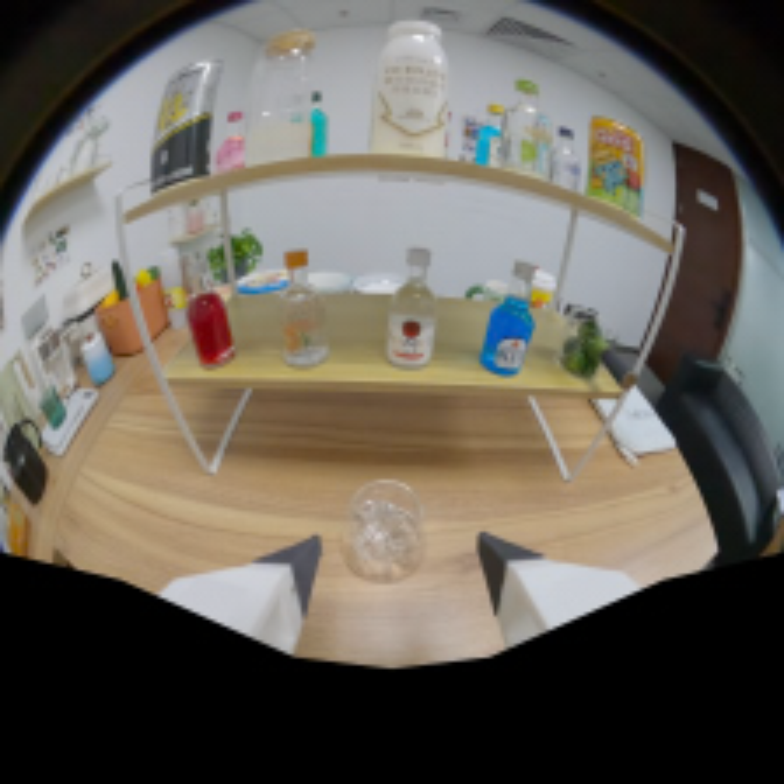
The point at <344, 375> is 16.1 cm above the work surface.
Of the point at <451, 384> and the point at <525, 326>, the point at <451, 384> is lower.
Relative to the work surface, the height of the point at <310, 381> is 15.9 cm.
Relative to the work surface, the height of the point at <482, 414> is 0.0 cm.
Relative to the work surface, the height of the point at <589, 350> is 19.4 cm.
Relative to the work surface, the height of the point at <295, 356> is 17.3 cm.
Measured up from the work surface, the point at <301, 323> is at 20.5 cm.
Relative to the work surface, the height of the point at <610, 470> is 0.0 cm.
